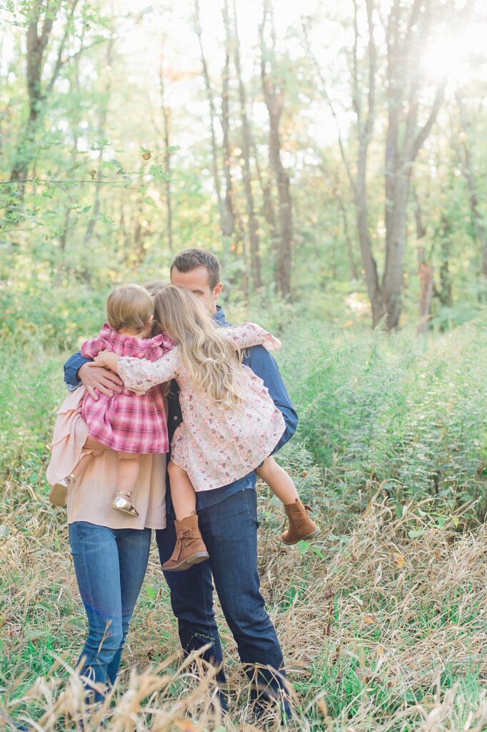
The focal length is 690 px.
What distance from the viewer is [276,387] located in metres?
3.11

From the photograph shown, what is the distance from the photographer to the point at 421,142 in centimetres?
1191

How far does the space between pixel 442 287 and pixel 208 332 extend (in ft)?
75.6

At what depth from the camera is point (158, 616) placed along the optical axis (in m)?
3.94

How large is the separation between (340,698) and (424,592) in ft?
3.75

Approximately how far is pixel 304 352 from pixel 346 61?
11.4 m

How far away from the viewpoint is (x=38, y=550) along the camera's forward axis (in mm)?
4410

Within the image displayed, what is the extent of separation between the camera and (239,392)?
2.91 meters

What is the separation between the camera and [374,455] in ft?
15.9

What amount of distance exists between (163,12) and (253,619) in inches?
612

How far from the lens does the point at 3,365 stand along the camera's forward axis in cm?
636

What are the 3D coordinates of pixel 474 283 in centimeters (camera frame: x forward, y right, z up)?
(2194, 729, 260)

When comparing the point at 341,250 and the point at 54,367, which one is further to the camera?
the point at 341,250

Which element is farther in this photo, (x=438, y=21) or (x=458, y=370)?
(x=438, y=21)

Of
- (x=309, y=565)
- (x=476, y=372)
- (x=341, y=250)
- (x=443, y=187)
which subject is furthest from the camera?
(x=341, y=250)

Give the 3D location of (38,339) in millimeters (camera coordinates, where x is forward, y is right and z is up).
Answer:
(8711, -2574, 327)

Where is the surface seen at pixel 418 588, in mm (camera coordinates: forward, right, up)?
(4145, 1046, -1327)

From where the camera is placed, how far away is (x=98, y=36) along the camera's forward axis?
8516 mm

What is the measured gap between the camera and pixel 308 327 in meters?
7.96

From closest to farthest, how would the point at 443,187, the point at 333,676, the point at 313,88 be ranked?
the point at 333,676 < the point at 313,88 < the point at 443,187

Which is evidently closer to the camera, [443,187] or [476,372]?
[476,372]

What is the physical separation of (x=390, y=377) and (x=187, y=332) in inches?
97.6

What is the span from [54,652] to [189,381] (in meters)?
1.73
